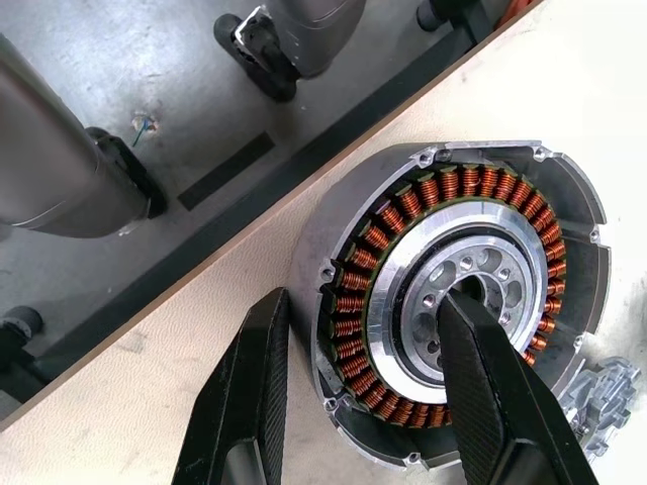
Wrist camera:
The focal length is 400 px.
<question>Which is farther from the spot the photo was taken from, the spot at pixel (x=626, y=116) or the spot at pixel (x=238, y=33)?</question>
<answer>spot at pixel (x=238, y=33)</answer>
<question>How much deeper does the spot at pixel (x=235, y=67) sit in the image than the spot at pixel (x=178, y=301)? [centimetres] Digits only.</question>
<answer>67.7</answer>
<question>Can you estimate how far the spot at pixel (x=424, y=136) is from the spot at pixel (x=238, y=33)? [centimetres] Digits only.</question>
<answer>68.6</answer>
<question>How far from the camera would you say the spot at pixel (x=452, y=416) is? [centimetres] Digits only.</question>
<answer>8.2</answer>
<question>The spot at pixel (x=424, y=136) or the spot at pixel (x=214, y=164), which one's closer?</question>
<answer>spot at pixel (x=424, y=136)</answer>
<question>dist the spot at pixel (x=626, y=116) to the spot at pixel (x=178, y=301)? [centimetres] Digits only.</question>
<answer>17.1</answer>
